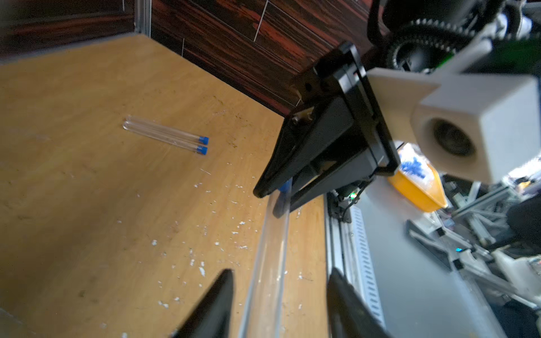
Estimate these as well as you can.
The arm's lateral step to align the jaws with the test tube at (139, 128) is 28.5 cm left.
For the fingertips to be even with the test tube at (139, 128), the arm must advance 32.7 cm.
